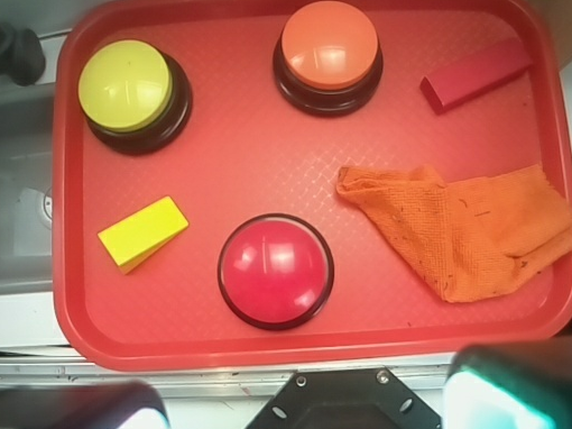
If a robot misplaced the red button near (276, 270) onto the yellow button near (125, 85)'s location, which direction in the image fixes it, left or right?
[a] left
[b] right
b
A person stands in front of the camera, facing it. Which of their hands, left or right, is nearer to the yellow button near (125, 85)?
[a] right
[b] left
a
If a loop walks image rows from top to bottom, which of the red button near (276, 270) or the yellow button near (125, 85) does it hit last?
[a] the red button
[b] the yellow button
a
